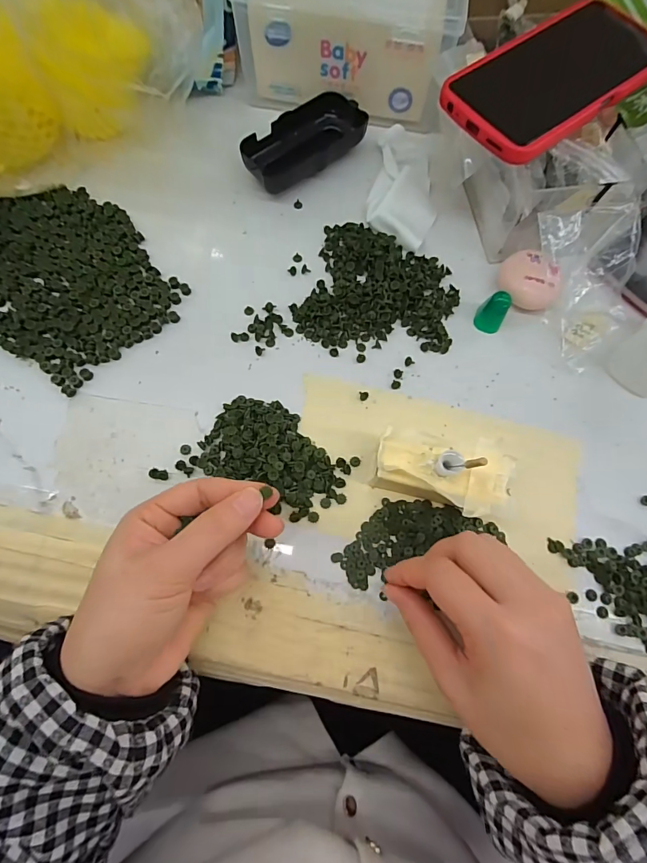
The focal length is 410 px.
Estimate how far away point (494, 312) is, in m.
0.296
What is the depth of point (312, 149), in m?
0.337
